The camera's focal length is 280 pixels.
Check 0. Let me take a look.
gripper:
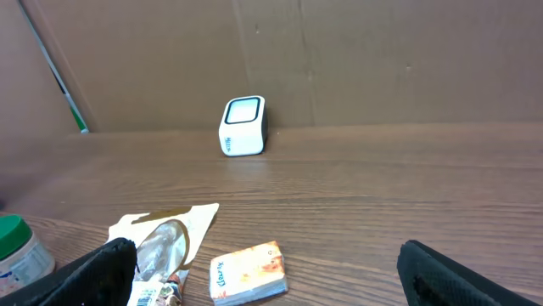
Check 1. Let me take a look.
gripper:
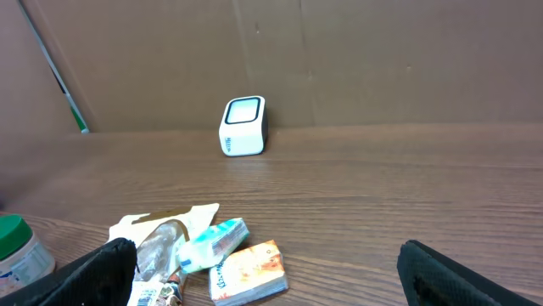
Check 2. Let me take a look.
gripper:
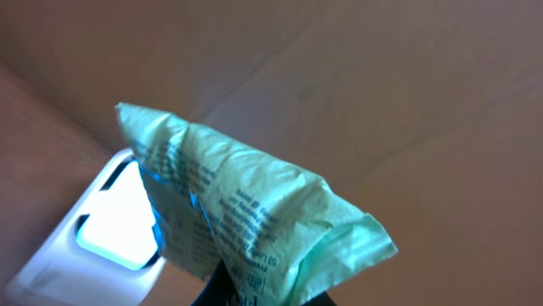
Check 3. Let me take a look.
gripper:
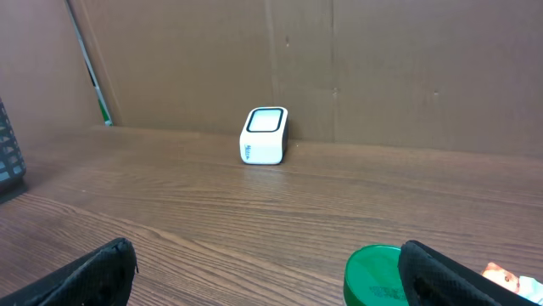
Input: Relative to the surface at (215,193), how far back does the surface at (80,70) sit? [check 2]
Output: around 0.220 metres
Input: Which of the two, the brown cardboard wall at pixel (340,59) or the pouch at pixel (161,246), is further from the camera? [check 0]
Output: the brown cardboard wall
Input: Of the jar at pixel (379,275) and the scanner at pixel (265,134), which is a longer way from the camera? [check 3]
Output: the scanner
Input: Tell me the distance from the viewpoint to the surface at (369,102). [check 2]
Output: around 0.248 metres
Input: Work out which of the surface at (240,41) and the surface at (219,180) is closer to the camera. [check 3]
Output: the surface at (219,180)
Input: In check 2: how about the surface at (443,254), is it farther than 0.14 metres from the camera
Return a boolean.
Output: true
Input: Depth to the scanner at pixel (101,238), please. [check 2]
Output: around 0.219 metres
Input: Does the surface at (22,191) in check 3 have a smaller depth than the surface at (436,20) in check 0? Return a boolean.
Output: false
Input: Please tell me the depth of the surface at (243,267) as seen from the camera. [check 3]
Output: around 0.333 metres
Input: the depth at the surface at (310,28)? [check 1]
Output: around 0.541 metres
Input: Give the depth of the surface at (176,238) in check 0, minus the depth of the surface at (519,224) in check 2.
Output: 0.093 metres
